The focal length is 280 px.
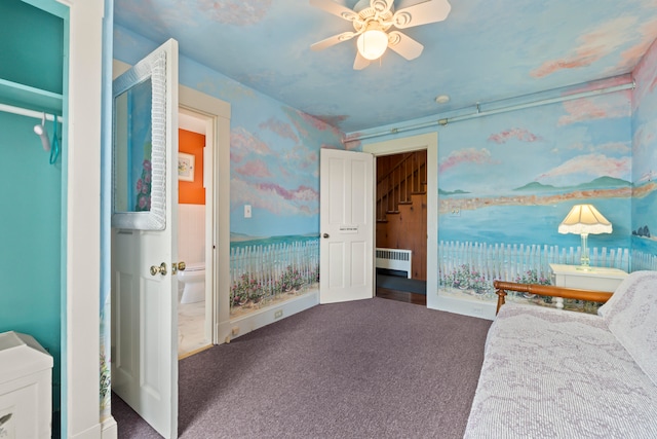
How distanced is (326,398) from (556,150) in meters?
3.12

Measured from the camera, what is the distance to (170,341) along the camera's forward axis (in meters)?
1.37

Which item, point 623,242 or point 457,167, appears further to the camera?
point 457,167

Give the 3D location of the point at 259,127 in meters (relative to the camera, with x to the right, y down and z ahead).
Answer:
(-0.72, -0.95, 2.90)

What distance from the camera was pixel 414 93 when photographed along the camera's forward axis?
288cm

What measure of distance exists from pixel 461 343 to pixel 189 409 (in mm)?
2165

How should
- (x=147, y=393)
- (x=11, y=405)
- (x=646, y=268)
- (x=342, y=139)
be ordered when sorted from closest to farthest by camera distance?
(x=11, y=405)
(x=147, y=393)
(x=646, y=268)
(x=342, y=139)

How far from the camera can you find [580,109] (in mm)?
2707

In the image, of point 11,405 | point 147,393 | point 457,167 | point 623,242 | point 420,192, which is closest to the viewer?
point 11,405

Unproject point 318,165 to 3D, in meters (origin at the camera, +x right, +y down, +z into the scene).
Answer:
(-0.13, -0.73, 3.73)

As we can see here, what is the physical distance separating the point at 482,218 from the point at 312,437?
281 centimetres

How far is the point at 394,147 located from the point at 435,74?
1.35 m

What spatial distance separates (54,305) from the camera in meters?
1.49

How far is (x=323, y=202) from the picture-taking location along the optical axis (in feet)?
12.1

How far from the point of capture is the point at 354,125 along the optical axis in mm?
3914

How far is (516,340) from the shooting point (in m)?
1.44

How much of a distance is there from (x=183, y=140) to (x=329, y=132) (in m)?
2.19

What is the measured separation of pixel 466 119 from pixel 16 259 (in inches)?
155

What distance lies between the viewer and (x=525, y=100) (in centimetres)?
292

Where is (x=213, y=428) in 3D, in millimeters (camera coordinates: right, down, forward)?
(-602, 1086, 1454)

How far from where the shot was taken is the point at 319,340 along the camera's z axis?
8.27 ft

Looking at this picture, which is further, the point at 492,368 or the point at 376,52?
the point at 376,52

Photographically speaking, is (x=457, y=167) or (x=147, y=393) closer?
(x=147, y=393)
